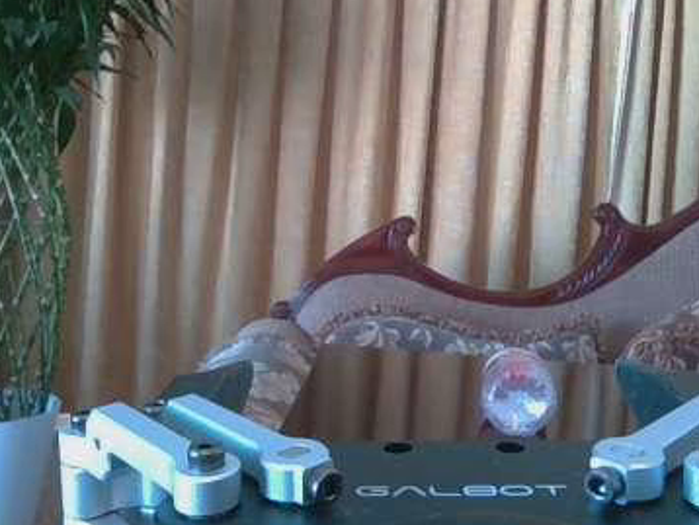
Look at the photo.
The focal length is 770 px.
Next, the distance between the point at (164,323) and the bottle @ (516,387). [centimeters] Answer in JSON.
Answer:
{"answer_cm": 220}
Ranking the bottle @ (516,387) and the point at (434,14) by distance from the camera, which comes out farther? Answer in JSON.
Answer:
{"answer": "point at (434,14)"}
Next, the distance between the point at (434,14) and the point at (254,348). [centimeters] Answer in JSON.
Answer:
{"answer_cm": 138}
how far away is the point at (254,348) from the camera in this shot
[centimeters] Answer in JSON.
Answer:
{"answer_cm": 178}
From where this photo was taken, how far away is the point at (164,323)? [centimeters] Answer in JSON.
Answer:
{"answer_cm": 271}
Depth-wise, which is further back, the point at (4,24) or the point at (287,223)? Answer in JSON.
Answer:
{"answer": "point at (287,223)"}
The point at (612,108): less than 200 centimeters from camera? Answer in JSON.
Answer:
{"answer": false}
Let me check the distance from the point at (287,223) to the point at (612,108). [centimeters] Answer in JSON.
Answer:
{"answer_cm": 118}
